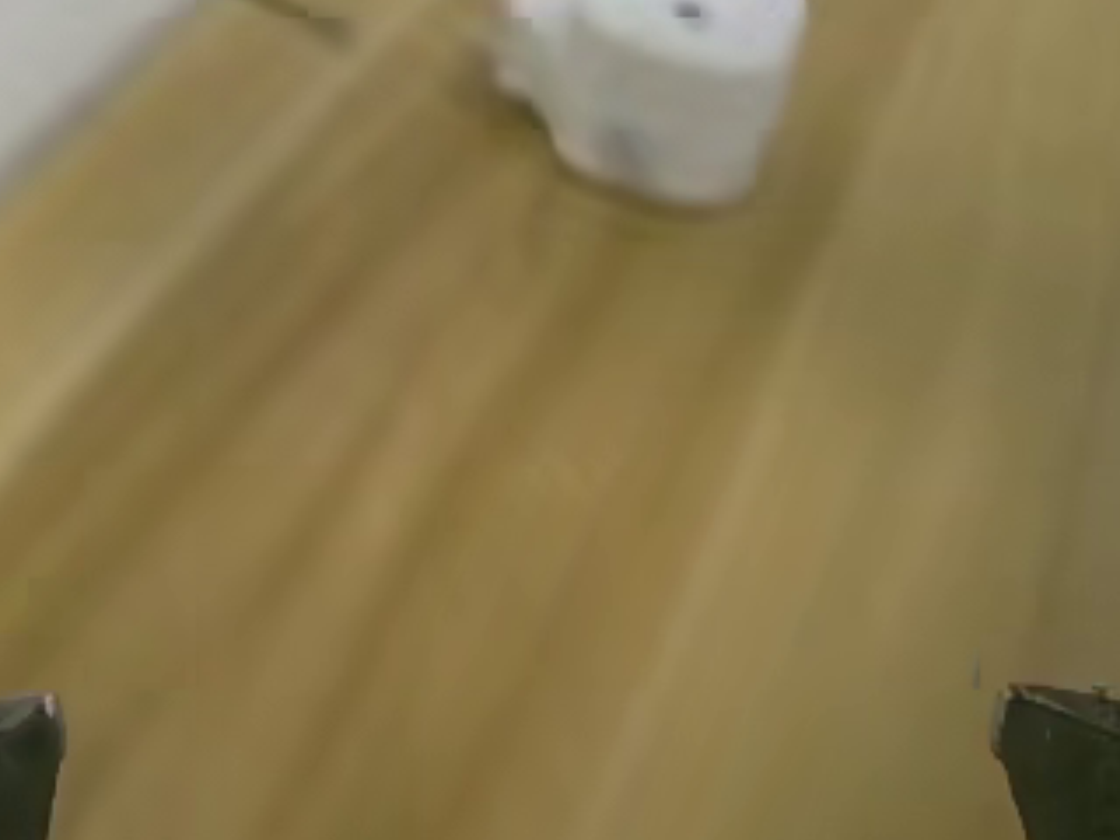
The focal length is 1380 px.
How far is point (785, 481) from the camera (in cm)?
31.9
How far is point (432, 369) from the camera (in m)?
0.335
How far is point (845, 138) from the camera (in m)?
0.403
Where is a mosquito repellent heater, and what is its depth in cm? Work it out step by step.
Pixel: (656, 57)
Edges: (496, 7), (785, 103)
Apparent size = sqrt((785 - 496)^2 + (103 - 7)^2) = 305 px
Actual size ≈ 7.8 cm
Depth = focal length * actual size / apparent size = 1380 * 7.8 / 305 = 35.3 cm
